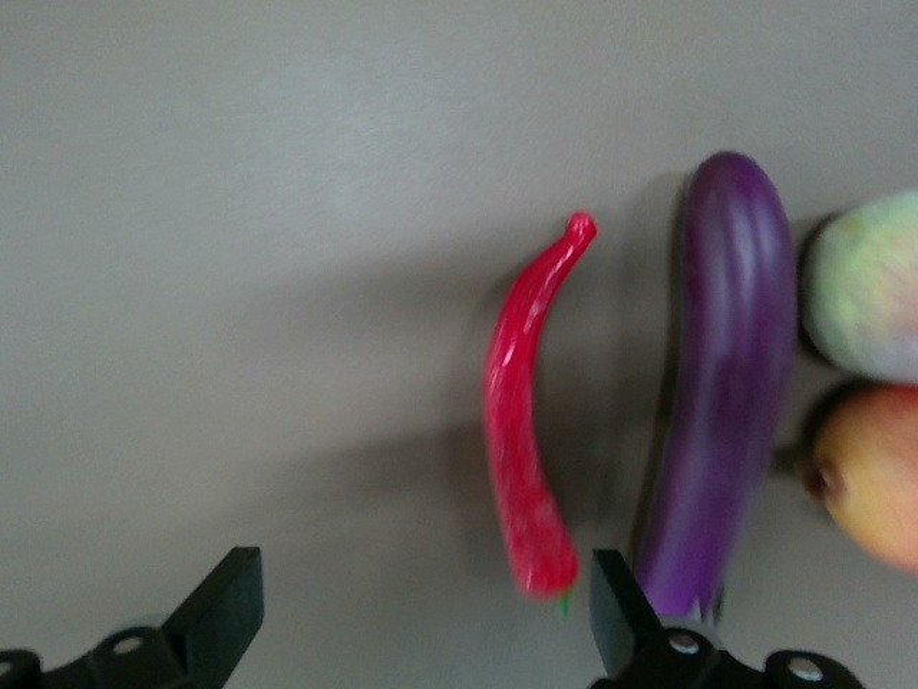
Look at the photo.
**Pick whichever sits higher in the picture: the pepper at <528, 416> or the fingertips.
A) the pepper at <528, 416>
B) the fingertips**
A

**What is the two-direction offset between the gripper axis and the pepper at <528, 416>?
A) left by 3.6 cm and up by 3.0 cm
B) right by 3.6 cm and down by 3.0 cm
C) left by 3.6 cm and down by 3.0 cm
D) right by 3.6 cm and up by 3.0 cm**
D

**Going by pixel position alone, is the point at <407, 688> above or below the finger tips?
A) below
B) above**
A

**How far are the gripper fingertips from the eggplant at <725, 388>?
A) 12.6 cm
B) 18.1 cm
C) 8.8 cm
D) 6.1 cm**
A

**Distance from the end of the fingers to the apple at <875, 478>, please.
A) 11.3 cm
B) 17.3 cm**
B

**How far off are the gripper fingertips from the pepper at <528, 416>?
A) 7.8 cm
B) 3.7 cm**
A

